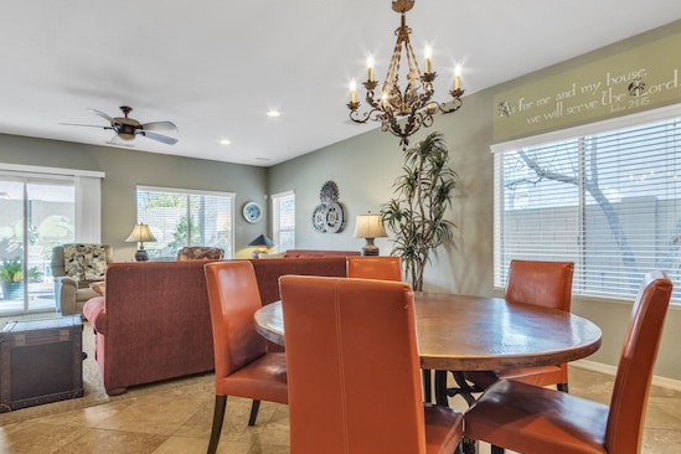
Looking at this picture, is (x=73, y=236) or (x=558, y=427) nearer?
(x=558, y=427)

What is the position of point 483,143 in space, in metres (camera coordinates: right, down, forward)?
(1.45, -0.85, 3.84)

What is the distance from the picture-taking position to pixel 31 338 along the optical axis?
2210 millimetres

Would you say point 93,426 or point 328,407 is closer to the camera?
point 328,407

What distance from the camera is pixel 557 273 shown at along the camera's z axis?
2019 mm

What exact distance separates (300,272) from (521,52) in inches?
102

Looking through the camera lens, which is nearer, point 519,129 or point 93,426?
point 93,426

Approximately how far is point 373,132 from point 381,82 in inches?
55.7

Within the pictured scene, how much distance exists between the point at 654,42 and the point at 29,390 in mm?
4960

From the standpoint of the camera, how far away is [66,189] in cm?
551

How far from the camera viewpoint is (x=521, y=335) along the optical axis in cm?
126

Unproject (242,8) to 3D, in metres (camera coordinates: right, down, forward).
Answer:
(-0.66, -1.46, 2.47)

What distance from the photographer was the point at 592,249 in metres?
3.14

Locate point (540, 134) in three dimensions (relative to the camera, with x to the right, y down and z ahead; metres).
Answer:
(1.81, -0.83, 3.43)

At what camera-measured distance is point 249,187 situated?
733 centimetres

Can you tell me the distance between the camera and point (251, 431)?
2007 millimetres

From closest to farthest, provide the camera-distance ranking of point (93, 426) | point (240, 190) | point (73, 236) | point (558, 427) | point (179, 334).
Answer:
point (558, 427) → point (93, 426) → point (179, 334) → point (73, 236) → point (240, 190)

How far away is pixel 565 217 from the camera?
3309mm

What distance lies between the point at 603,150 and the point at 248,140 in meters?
4.46

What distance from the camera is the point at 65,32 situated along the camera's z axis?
265cm

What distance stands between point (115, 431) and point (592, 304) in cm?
356

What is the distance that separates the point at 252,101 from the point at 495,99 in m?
2.56

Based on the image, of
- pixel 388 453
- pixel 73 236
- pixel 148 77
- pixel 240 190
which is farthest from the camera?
pixel 240 190
